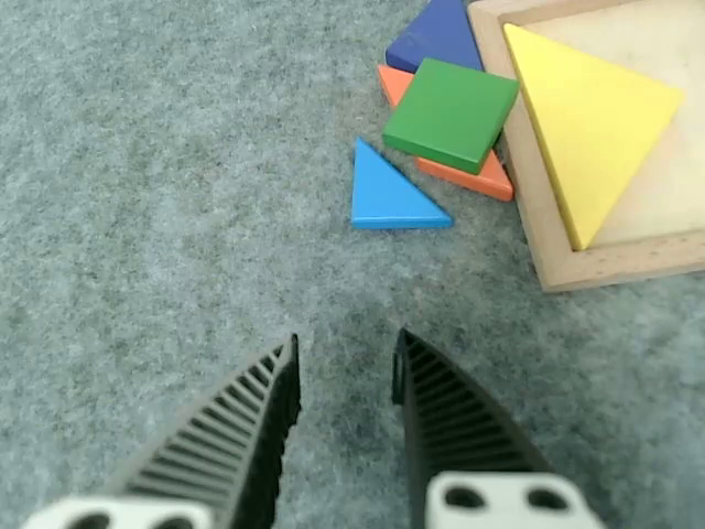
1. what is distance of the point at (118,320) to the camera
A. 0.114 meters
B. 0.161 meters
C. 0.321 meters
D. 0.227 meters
B
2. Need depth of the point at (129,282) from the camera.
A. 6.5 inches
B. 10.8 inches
A
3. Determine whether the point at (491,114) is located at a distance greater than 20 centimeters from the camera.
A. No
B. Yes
A
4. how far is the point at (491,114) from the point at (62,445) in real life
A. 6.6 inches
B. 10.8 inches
A
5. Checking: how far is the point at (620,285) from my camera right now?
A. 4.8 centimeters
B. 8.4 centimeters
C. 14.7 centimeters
C
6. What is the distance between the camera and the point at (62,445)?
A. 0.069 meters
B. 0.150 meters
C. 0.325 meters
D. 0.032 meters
B
